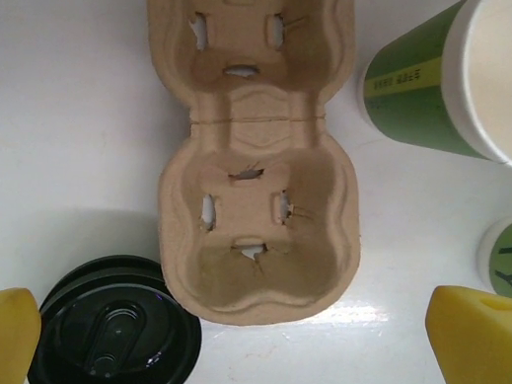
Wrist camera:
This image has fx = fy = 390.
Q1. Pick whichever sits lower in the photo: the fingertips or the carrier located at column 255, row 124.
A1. The fingertips

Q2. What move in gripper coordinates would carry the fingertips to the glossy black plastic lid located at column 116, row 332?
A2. 6.5 cm to the left; 11.1 cm down; 8.8 cm forward

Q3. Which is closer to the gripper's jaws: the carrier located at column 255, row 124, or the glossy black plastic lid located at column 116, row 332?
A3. The carrier

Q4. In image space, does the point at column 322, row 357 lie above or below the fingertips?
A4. Below

